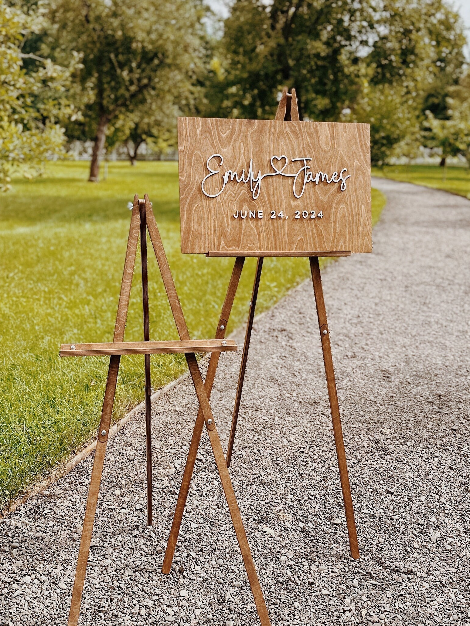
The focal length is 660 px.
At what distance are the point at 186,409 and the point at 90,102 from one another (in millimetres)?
23527

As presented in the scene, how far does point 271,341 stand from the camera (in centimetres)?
733

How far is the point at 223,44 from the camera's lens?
66.5ft

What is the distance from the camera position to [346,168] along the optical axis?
3.41 m

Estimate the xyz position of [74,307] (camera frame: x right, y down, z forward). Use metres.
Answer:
(-2.01, -0.07, 8.28)

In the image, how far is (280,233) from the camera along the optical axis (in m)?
3.31

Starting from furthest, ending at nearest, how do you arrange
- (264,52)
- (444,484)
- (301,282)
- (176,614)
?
(264,52) > (301,282) > (444,484) > (176,614)

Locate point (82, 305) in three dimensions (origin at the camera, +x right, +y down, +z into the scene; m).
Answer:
(-1.92, -0.09, 8.34)

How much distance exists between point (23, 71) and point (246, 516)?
8.91 metres

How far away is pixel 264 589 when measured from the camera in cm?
335

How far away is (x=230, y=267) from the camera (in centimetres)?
1126

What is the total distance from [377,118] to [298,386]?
30.9 m

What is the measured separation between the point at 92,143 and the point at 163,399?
49257mm

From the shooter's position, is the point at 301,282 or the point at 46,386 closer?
the point at 46,386

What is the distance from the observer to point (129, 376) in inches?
232

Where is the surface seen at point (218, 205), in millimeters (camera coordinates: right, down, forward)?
(-82, -517, 3208)

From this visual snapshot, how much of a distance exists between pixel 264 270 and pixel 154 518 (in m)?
7.29

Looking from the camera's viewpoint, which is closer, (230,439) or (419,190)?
(230,439)

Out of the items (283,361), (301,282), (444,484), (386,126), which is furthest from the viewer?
(386,126)

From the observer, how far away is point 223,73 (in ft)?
89.8

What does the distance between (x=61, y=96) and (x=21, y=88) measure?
18973 millimetres

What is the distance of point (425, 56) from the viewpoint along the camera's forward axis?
19130mm

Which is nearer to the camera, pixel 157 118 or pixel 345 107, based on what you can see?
pixel 345 107
